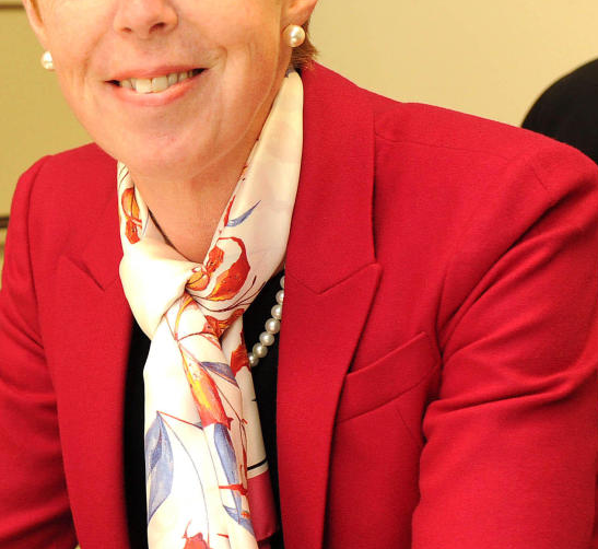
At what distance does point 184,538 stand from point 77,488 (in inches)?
5.0

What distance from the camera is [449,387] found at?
1.02 metres

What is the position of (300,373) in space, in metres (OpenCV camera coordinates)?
(0.00, 0.07, 1.05)

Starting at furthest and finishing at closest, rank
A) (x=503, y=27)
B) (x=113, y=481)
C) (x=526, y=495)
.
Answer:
(x=503, y=27) > (x=113, y=481) > (x=526, y=495)

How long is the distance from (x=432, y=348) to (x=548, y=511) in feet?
0.47

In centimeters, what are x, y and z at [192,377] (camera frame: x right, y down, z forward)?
(-7, 7, 107)

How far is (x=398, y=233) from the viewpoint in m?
1.07

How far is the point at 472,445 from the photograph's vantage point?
961 mm

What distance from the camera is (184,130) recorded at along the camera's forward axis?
1084mm

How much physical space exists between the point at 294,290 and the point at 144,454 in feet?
0.55

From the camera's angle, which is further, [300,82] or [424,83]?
[424,83]

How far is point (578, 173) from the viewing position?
1.06 metres

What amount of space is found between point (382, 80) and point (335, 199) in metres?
1.10

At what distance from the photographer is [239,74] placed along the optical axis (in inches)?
42.7

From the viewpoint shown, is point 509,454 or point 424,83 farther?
point 424,83

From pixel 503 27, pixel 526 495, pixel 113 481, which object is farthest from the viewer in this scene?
pixel 503 27

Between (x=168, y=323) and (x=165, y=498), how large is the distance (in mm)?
123

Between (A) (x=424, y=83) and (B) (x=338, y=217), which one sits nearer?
(B) (x=338, y=217)

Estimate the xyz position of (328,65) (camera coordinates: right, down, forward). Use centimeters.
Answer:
(4, -30, 222)

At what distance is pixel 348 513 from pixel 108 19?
1.21ft

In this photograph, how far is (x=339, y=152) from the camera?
111 centimetres

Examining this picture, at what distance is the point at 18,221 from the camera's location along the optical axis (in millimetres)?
1269

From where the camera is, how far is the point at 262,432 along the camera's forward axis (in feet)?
3.67
